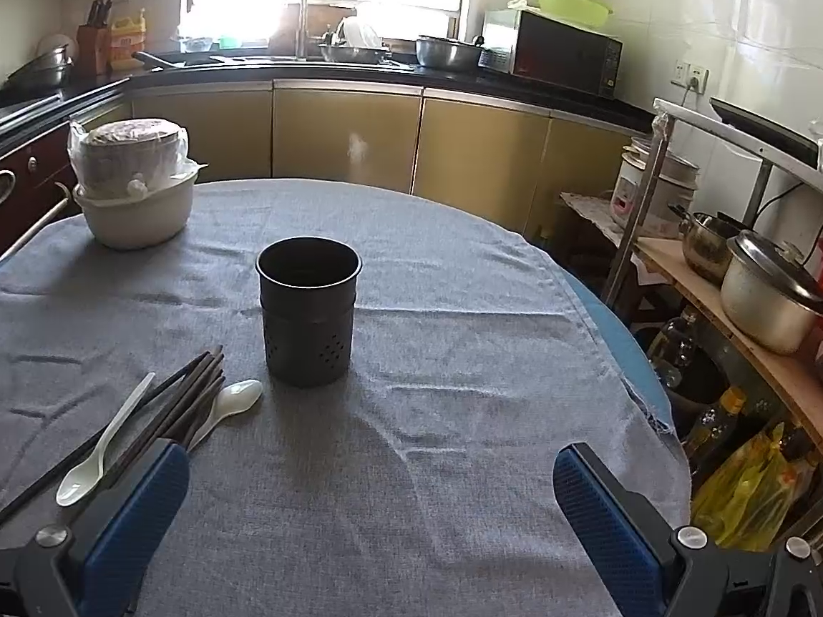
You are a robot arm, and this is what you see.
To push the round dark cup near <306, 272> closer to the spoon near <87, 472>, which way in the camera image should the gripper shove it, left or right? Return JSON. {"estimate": "left"}
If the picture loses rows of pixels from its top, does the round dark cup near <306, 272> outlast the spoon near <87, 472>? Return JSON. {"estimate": "no"}
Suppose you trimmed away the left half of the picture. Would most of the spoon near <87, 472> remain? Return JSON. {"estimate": "no"}
